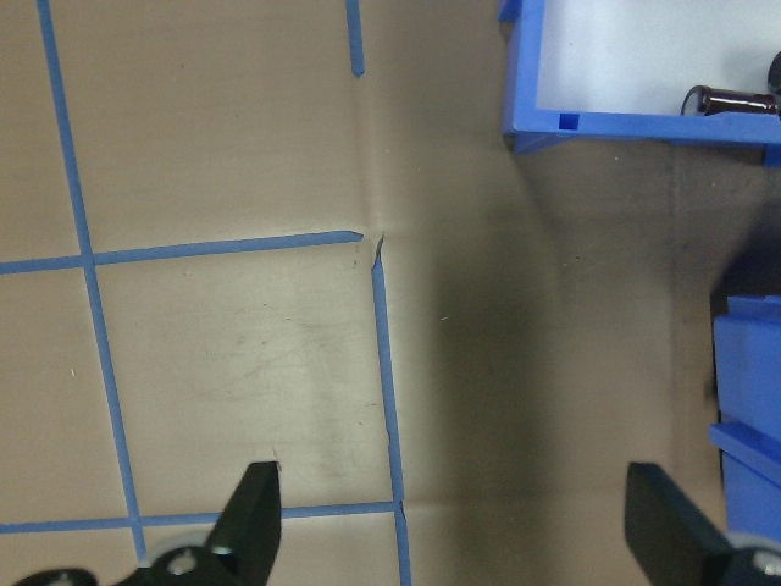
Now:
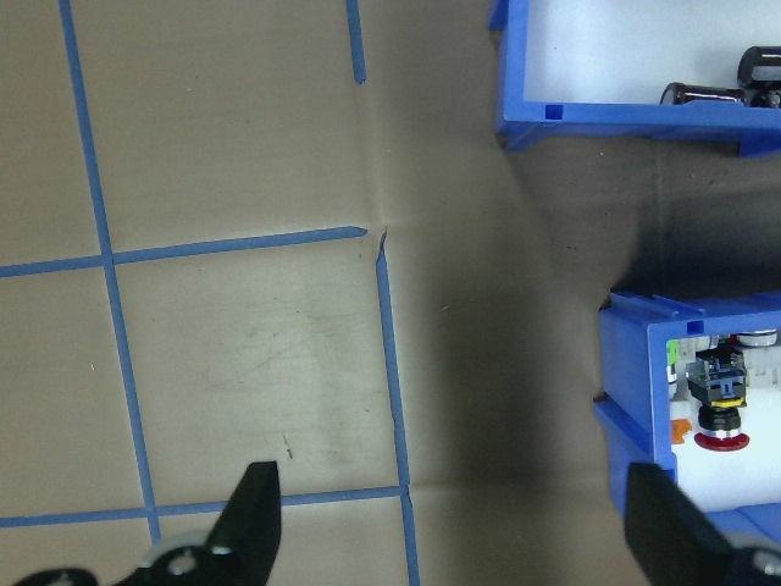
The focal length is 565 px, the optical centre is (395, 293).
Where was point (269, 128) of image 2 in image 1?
[259, 124]
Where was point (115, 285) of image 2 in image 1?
[95, 287]
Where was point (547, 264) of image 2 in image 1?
[554, 275]
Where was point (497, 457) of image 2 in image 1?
[495, 474]
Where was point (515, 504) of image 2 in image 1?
[513, 523]
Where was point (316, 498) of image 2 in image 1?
[306, 512]
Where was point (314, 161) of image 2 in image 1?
[307, 160]
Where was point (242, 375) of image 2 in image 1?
[229, 384]
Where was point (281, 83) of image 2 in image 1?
[273, 75]
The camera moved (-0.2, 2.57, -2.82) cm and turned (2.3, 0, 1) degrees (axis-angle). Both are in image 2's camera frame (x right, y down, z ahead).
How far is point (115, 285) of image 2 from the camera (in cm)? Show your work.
Match in image 1: (95, 287)
Lens distortion: small
With the camera's turn undone = (95, 287) rotated by (-2.3, 0, -1) degrees = (95, 315)
Disparity in y = 315 - 285 = 30 px
Pixels from centre = 315 - 293 = 22 px
Depth = (focal length · move down - pixels from centre · move ahead) / disparity = (565 · 2.57 - 22 · (-2.82)) / 30 = (1452.05 - (-62.04)) / 30 = 1514.09 / 30 = 50.5 cm
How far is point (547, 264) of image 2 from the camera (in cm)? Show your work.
Match in image 1: (554, 275)
Lens distortion: small
With the camera's turn undone = (554, 275) rotated by (-2.3, 0, -1) degrees = (554, 295)
Disparity in y = 295 - 264 = 31 px
Pixels from centre = 295 - 293 = 2 px
Depth = (focal length · move down - pixels from centre · move ahead) / disparity = (565 · 2.57 - 2 · (-2.82)) / 31 = (1452.05 - (-5.64)) / 31 = 1457.69 / 31 = 47.0 cm
